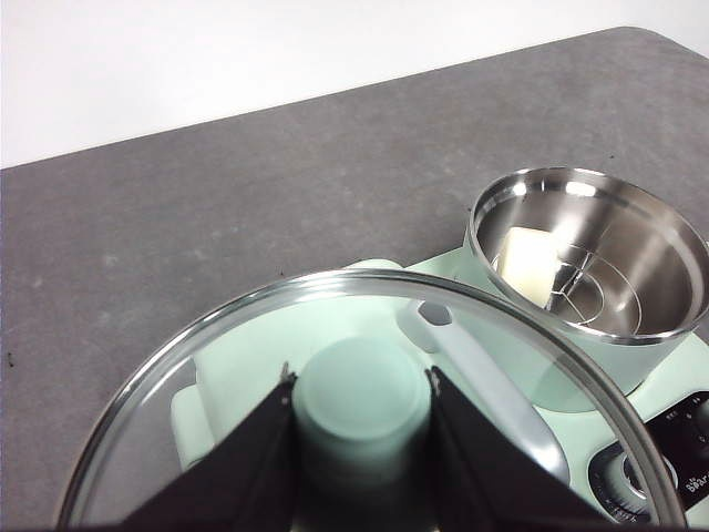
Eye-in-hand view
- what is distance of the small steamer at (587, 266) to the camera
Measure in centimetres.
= 40.3
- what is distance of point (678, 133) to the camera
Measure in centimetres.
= 67.7
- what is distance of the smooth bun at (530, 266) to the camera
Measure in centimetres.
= 34.8
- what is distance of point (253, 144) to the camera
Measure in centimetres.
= 63.0
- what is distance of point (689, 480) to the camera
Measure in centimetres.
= 31.6
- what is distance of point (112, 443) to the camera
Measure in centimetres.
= 14.5
